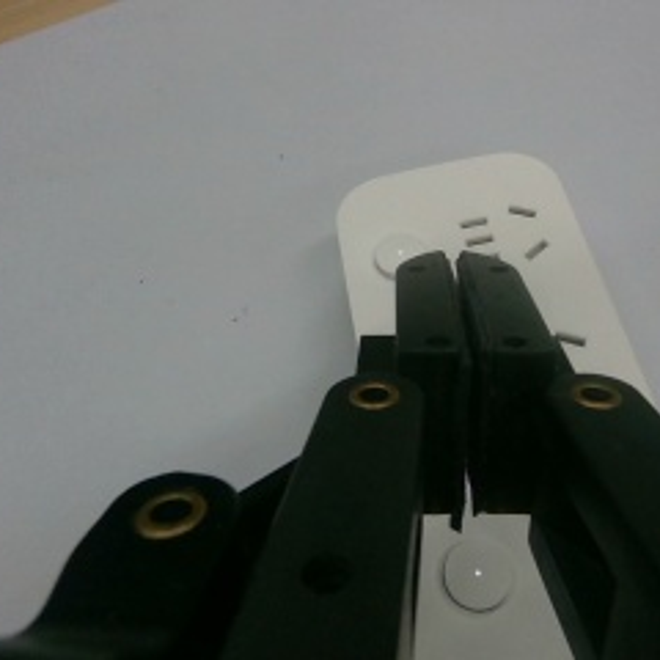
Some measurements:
Operator: Say how far the power strip at 485,204 is from the round button at 477,570. (in inches) Return JSON.
Robot: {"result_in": 3.9}
Operator: What's the depth to the round button at 477,570? (in inches) Return JSON.
Robot: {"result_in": 5.0}
Operator: What does the round button at 477,570 measure across? (in inches) Return JSON.
Robot: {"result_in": 0.6}
